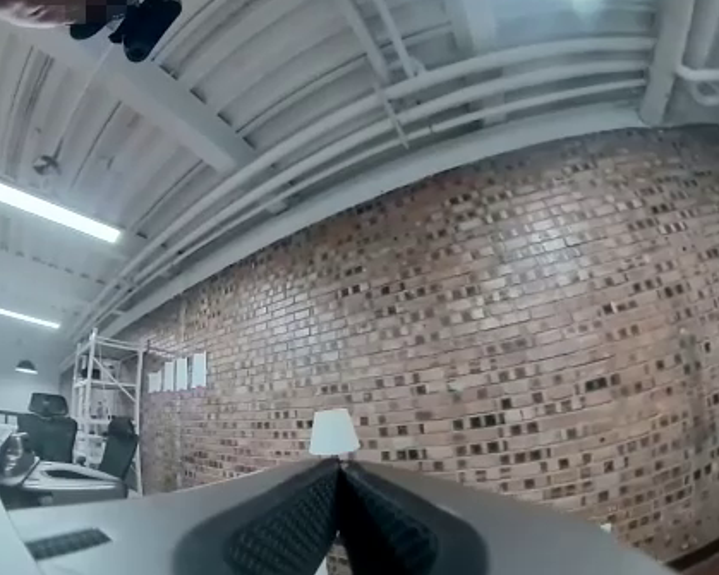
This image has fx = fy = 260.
Say the depth of the point at (150, 136). Use centimetres.
=> Around 135.3 cm.
Depth check: is the point at (132, 467) in front of the point at (522, 258) from the camera's point of view?
=> No.
How far off is the point at (402, 320) from whoever took this picture in centimetres?
=> Around 126.6 cm.
In this picture, how far from the camera is the point at (337, 441) in centimetres?
=> Around 87.2 cm.
Range to the point at (522, 282) in centimetres?
=> Around 109.4 cm.
What is the depth value of the point at (467, 342) in centimetres?
=> Around 110.4 cm.
